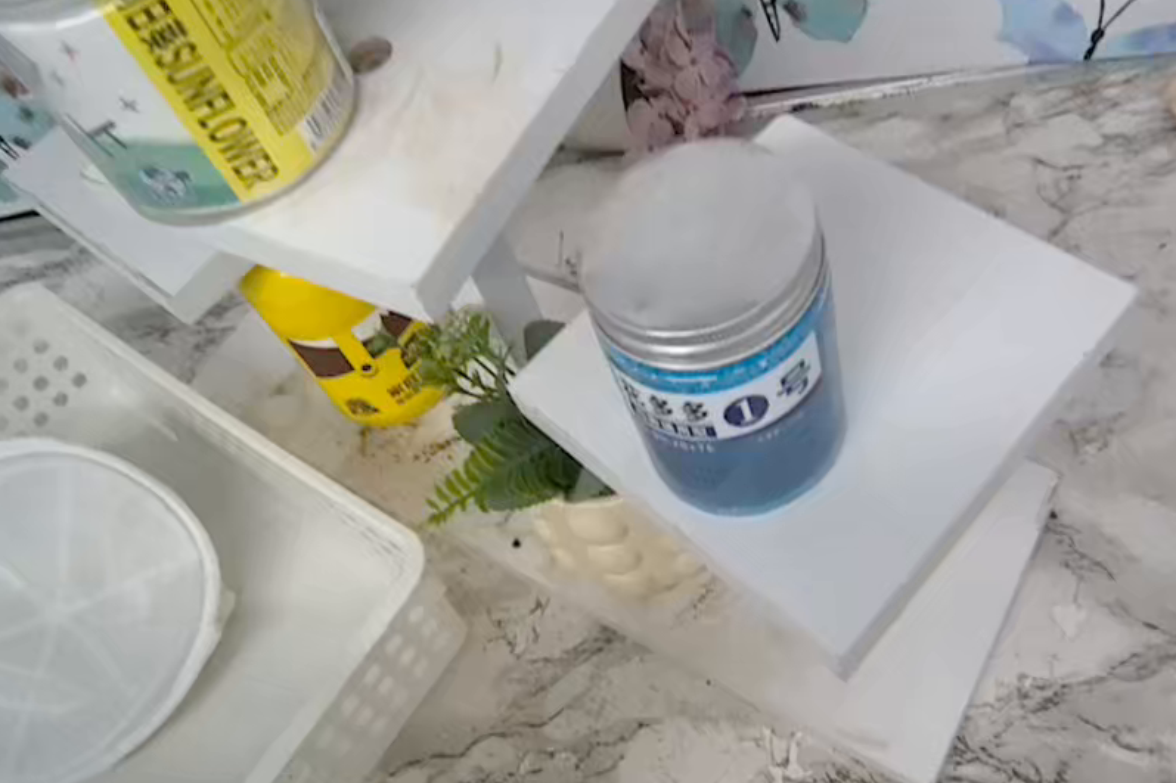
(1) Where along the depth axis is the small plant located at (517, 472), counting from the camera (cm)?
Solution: Looks like 37.1 cm.
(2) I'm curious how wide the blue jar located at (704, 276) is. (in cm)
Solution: Approximately 5.7 cm.
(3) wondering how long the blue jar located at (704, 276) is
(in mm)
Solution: Maybe 98 mm.
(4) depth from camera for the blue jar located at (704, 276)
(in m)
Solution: 0.241 m, roughly.
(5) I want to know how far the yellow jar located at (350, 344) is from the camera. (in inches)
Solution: Close to 18.8 in.
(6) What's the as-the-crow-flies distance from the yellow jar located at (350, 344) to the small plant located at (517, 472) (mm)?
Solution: Around 156 mm.
